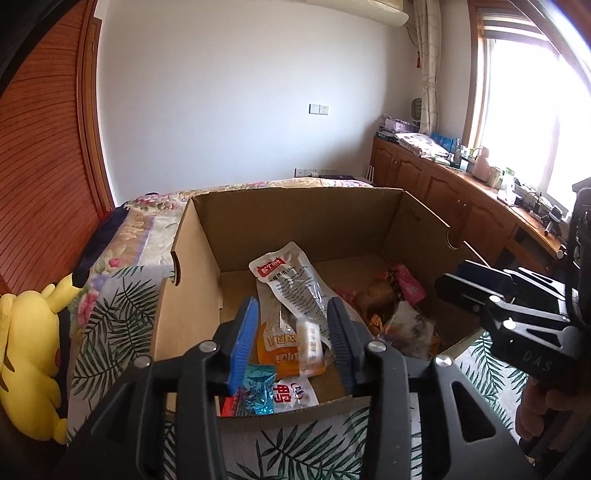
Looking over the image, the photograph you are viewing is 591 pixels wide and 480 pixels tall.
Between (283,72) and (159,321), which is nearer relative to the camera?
(159,321)

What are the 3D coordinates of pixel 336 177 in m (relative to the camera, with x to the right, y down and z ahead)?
(0.395, -0.634, 2.026)

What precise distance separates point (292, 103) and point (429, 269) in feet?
5.862

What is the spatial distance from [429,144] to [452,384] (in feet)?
6.132

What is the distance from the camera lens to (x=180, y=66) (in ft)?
3.797

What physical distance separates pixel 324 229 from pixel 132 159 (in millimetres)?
1988

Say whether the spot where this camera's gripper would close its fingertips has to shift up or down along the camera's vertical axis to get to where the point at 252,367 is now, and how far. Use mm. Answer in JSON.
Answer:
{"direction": "down", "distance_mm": 77}

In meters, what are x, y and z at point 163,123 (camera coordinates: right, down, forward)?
(-1.043, -0.981, 1.405)

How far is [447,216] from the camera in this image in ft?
4.058

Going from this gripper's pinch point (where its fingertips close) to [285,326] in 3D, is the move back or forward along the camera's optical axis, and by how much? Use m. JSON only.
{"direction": "forward", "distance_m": 0.101}

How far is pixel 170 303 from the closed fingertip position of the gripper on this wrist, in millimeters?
85

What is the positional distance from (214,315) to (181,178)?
186.9 centimetres

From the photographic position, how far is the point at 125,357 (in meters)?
0.187

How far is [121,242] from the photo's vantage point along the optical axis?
2.131ft

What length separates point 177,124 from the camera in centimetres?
145.3

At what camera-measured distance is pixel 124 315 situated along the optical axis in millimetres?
235

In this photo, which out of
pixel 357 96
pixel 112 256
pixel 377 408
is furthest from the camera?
pixel 357 96

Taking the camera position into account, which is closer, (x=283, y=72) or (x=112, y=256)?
(x=112, y=256)

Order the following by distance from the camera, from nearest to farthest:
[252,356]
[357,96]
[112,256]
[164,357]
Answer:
1. [164,357]
2. [252,356]
3. [112,256]
4. [357,96]

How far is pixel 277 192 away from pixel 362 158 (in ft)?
6.707

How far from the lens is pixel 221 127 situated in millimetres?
1573

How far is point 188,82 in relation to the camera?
4.145 ft

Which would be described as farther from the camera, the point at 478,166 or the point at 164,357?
the point at 478,166

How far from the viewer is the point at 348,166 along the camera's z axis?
2.059m

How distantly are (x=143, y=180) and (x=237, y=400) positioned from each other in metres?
2.080

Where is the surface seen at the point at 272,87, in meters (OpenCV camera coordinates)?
(-0.167, -1.245, 1.472)

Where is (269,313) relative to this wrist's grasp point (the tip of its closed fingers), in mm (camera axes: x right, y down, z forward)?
(-28, 44, 123)
